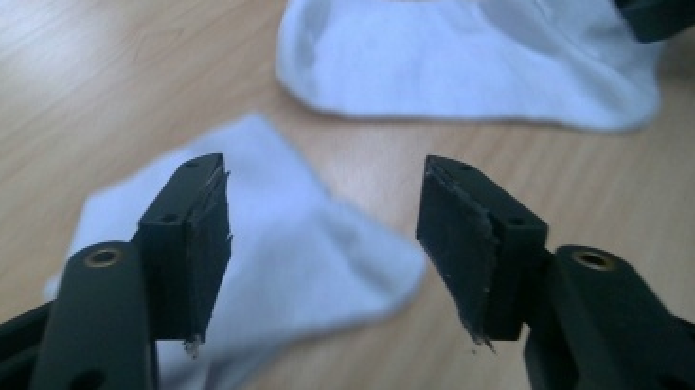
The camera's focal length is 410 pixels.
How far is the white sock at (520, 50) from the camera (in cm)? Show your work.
True size ≈ 19.8 cm
Edge pixels: (279, 50), (658, 50)
Size in the image = 658 − 279 = 379 px
Depth = focal length × true size ÷ size in the image = 410 × 19.8 ÷ 379 = 21.4 cm
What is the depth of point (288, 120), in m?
0.188
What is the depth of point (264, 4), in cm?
22.5
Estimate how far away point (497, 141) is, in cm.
18.5
